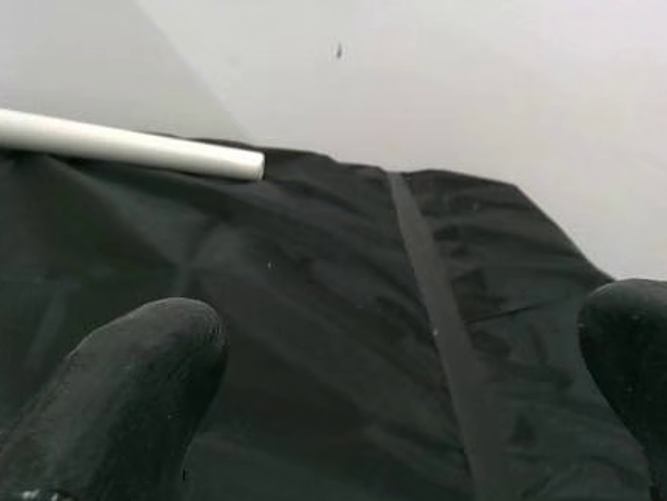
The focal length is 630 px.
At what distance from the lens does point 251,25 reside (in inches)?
21.98

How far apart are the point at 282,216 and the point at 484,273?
14.4cm

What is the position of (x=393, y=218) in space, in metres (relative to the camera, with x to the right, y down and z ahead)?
(0.045, -0.024, 0.464)

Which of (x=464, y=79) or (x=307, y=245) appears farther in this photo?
(x=464, y=79)

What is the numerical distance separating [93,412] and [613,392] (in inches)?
2.83

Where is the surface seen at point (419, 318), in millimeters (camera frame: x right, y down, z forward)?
(45, 35, 320)

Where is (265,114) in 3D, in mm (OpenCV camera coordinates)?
(-62, -127, 585)

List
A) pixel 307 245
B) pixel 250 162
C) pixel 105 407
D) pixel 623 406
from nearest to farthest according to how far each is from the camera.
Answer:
pixel 105 407
pixel 623 406
pixel 307 245
pixel 250 162

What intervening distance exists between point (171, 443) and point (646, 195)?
0.62 m

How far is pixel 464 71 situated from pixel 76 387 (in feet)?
1.80

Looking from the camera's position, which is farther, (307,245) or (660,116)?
(660,116)

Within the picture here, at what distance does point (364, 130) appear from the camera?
58.7 centimetres

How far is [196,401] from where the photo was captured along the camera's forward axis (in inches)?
3.40

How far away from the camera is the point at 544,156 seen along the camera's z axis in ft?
1.94

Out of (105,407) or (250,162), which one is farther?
(250,162)

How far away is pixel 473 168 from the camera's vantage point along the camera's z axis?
23.50 inches

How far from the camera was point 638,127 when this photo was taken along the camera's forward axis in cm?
57.8

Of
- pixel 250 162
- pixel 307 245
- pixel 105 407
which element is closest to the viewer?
pixel 105 407

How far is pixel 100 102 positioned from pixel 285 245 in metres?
0.30

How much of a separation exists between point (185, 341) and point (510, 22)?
1.781 ft

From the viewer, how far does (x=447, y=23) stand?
0.55 meters

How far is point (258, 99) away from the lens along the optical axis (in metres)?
0.58

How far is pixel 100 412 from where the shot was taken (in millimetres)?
66
